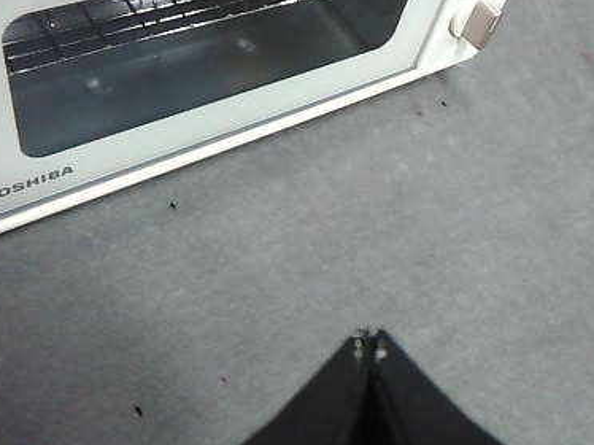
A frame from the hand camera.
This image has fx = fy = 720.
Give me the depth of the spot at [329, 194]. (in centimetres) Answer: The camera is 45.2 cm from the spot at [329, 194].
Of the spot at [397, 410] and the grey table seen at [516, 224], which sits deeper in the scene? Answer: Looks like the grey table seen at [516, 224].
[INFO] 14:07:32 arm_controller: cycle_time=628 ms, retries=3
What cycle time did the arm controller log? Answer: The logged cycle time was 628 ms.
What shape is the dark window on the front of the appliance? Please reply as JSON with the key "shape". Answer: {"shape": "rectangle with rounded corners"}
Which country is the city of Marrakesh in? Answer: Morocco
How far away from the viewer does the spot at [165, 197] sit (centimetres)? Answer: Looks like 42.9 cm.
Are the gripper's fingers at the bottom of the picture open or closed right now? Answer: The gripper looks closed, with its finger tips close together.
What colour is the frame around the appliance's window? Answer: White
